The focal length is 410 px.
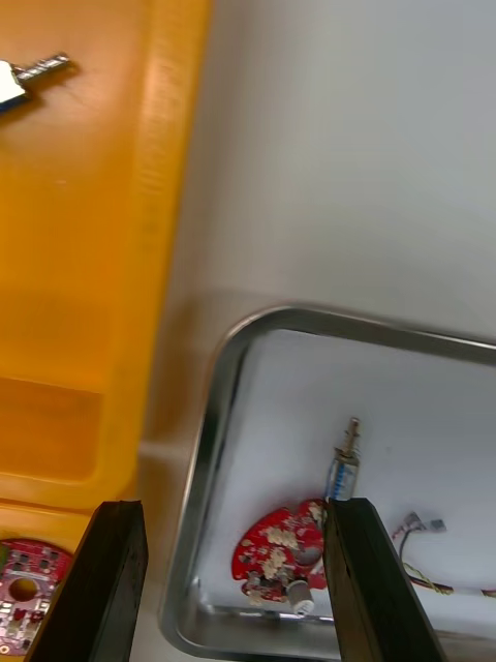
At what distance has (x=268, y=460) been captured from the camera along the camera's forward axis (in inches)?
9.97

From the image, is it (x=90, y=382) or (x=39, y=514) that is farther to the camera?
(x=90, y=382)

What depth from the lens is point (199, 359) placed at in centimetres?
23.1

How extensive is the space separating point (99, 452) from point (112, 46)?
17.7 centimetres

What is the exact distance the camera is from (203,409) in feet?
0.696

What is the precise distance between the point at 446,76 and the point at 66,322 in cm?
22.5

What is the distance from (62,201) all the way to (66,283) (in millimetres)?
42

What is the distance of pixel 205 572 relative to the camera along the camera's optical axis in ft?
0.930

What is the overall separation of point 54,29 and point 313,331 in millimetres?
177

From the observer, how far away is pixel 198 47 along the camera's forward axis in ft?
0.406

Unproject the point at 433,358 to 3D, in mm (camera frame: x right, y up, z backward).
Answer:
(114, -22, -236)

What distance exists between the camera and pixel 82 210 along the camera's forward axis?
19.9cm

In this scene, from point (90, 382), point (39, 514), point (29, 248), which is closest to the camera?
point (39, 514)

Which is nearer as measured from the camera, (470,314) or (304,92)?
(304,92)

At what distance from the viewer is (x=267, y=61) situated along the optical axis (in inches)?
7.21

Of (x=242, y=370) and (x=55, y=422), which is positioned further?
(x=242, y=370)

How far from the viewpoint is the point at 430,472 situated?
10.38 inches

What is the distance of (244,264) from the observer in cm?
21.4

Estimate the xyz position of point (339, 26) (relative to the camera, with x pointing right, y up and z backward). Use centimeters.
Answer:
(4.5, 13.2, -17.9)

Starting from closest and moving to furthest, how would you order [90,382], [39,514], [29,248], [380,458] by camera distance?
[39,514], [29,248], [90,382], [380,458]

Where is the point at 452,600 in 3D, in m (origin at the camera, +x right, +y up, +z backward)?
(0.164, -0.213, -0.307)

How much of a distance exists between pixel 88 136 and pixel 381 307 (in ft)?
0.570

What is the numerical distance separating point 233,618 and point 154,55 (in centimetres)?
34.2
